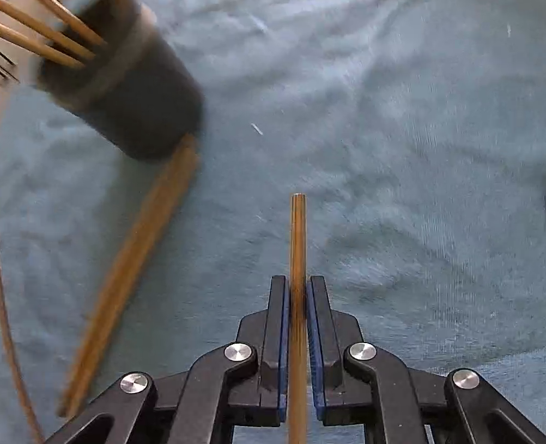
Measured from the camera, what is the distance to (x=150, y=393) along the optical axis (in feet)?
0.221

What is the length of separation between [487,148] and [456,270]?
7.5cm

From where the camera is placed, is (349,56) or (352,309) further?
(349,56)

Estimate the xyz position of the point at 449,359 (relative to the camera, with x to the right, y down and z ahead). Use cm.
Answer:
(8.8, 7.2, 14.3)

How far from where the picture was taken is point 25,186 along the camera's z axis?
0.906 feet

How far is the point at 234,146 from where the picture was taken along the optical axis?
0.697 feet

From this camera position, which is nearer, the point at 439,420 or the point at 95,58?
the point at 439,420

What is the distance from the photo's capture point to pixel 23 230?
0.259 metres

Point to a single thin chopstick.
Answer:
(2,302)

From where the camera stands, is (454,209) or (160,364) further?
(160,364)

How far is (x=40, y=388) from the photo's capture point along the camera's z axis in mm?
208

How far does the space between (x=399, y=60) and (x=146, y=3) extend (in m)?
0.294

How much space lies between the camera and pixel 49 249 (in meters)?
0.241

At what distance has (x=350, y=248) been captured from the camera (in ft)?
0.572

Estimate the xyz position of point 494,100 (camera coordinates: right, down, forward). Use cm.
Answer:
(14.1, -7.5, 16.9)

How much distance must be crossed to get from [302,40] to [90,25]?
15.3 cm

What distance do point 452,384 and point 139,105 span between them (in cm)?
19.5

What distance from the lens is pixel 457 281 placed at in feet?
0.500
